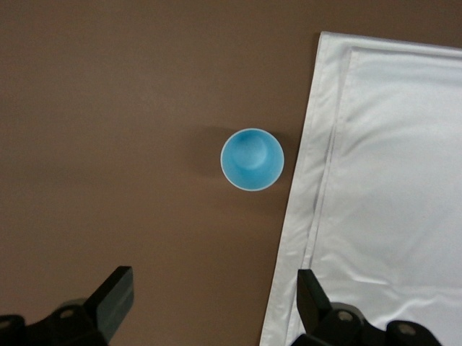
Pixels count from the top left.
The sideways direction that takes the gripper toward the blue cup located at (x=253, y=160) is right.
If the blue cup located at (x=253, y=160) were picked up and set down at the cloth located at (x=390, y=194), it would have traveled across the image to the right.
